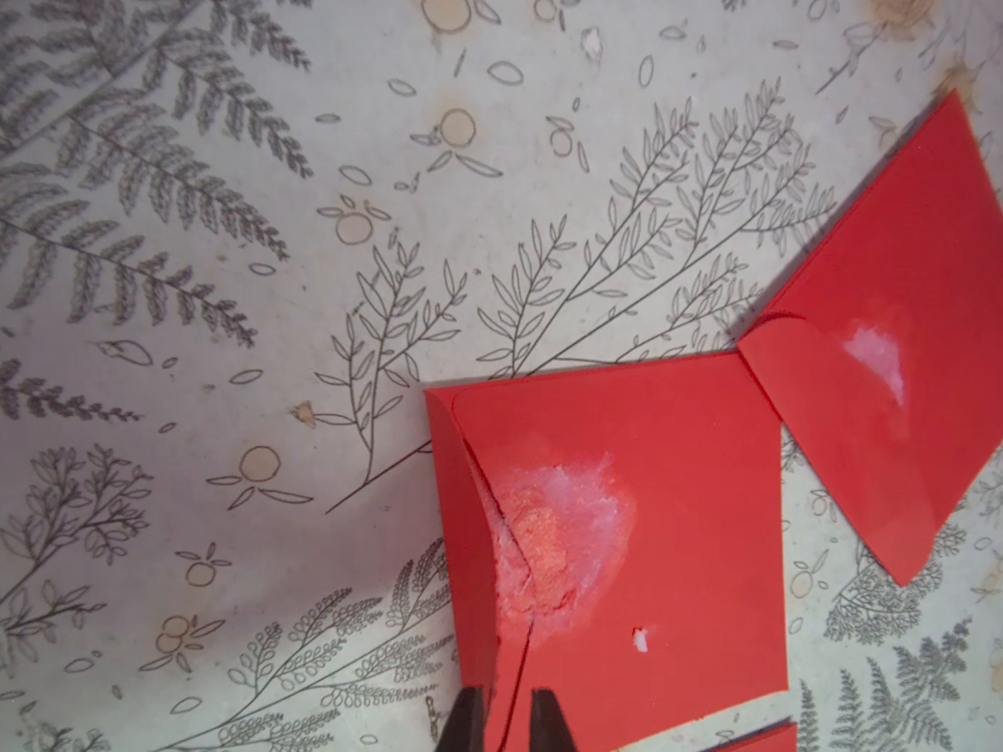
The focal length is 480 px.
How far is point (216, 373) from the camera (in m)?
0.11
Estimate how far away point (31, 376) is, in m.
0.10
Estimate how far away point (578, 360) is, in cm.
13.0
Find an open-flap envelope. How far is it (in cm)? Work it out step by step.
Position in the image: (611, 475)
Edge pixels: (597, 369), (643, 737)
Size in pixels = √((643 - 597)² + (737 - 369)²) = 371 px
Actual size ≈ 10.7 cm
Distance from the camera = focal length · actual size / size in pixels = 480 · 10.7 / 371 = 13.8 cm
